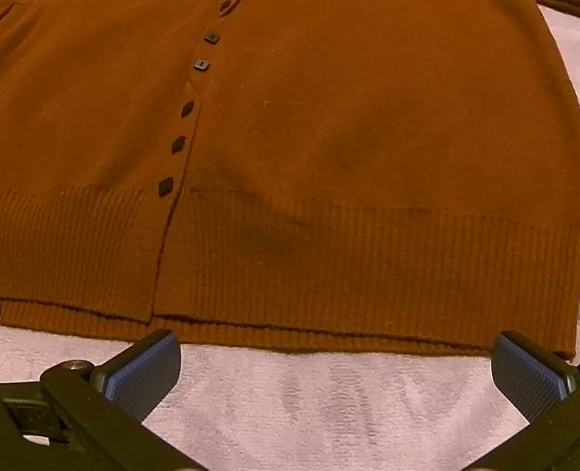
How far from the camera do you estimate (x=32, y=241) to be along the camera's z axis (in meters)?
0.261

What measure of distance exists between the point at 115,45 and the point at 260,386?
264 mm

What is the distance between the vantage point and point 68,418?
0.075m

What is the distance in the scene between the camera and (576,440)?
61mm

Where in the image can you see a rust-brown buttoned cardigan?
(342,114)

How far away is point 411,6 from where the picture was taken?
328 millimetres

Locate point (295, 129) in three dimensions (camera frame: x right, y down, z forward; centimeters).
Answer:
(0.3, -5.8, 27.3)

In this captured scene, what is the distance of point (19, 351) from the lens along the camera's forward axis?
246 mm

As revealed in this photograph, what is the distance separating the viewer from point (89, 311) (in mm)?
247

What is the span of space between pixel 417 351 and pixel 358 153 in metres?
0.107

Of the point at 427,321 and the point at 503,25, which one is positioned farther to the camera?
the point at 503,25

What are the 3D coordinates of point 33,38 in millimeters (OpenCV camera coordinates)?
(-222, -163, 363)

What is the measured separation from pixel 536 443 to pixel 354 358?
16.6 cm

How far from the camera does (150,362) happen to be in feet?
0.363

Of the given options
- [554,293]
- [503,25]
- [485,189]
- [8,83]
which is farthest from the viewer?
[8,83]

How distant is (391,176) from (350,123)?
0.042m

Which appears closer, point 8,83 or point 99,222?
point 99,222

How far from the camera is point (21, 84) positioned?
32.8 centimetres
